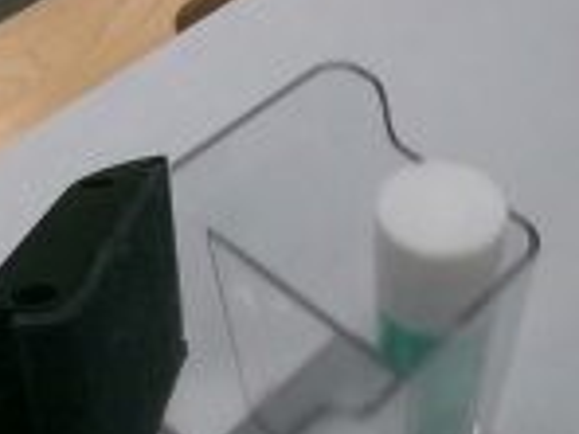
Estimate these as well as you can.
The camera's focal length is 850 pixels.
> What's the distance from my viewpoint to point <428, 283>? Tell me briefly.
160 millimetres.
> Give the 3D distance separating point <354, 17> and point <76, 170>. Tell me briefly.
The distance is about 137 millimetres.
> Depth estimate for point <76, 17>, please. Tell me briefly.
About 427 millimetres.
